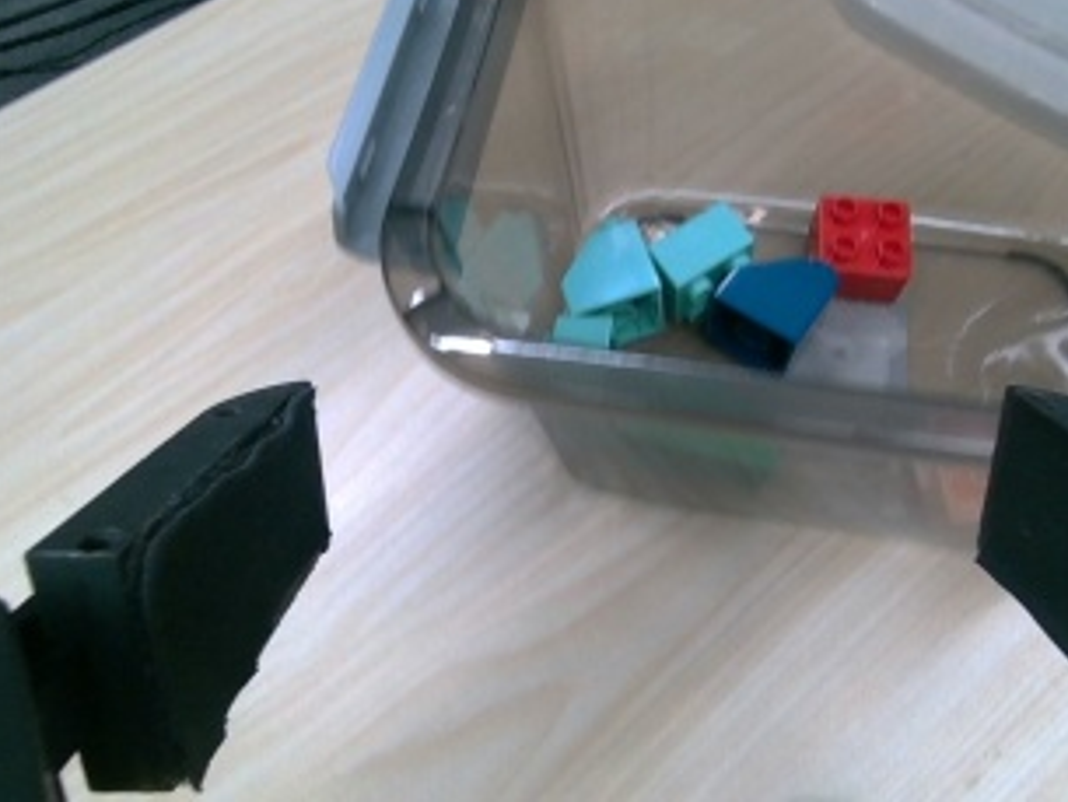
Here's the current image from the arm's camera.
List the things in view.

Clear plastic container, toy blocks, wood-grain surface, black gripper fingers

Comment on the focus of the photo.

Soft and slightly blurry

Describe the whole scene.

A clear plastic container with several toy blocks inside sits on a light wood-grain surface. The blocks are turquoise, dark blue and red. Two black gripper fingers reach in from the left and right edges of the photo.

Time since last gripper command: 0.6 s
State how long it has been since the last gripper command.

0.6 s

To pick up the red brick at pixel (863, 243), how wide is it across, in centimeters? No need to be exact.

3

